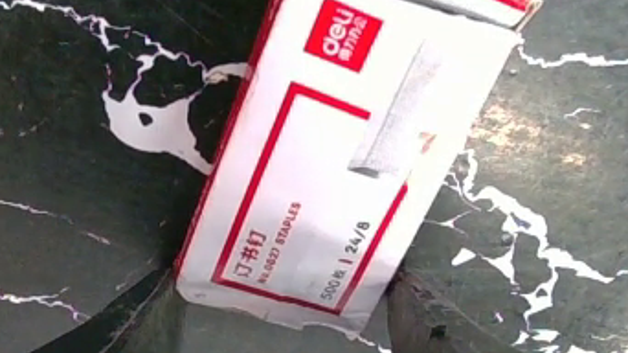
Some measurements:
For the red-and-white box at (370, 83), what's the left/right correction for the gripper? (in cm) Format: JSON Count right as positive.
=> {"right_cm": 1.4}
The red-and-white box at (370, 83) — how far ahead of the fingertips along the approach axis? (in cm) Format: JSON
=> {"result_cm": 0.8}
